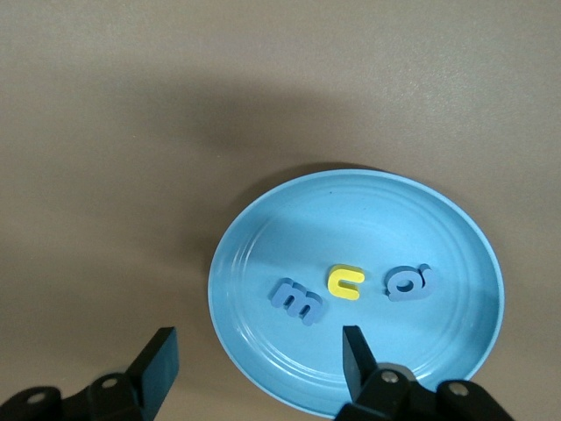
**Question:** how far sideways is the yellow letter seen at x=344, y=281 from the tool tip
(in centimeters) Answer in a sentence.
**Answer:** In the left-right direction, the yellow letter seen at x=344, y=281 is displaced from the claw by 5.7 cm right.

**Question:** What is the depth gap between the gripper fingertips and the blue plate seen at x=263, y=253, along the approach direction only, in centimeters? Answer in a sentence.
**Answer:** In the gripper's forward direction, the gap from the tips to the blue plate seen at x=263, y=253 measures 8.6 cm.

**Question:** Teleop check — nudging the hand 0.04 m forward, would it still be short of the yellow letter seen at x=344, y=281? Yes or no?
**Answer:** yes

